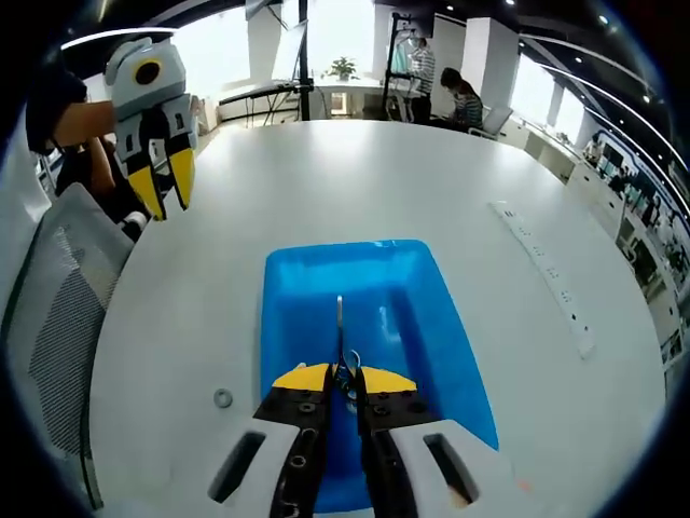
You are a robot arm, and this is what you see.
Input: Please compare the spot at x=202, y=112 and the spot at x=178, y=241 and say which is nearer to the camera.
Output: The spot at x=178, y=241
Input: Please compare the spot at x=474, y=318 and the spot at x=442, y=406 and say which is nearer to the camera.
Output: The spot at x=442, y=406
Input: Please compare the spot at x=207, y=182 and the spot at x=204, y=379 and say which is nearer to the camera.
Output: The spot at x=204, y=379
Input: How far back from the lens is the spot at x=166, y=336? Use mm.
Output: ~157mm
Input: Give an estimate of the distance between the spot at x=202, y=112 and the spot at x=442, y=406. Use mm.
Output: ~4359mm
Input: How far is the spot at x=178, y=241 away from the spot at x=474, y=318? Use mm.
Output: ~353mm
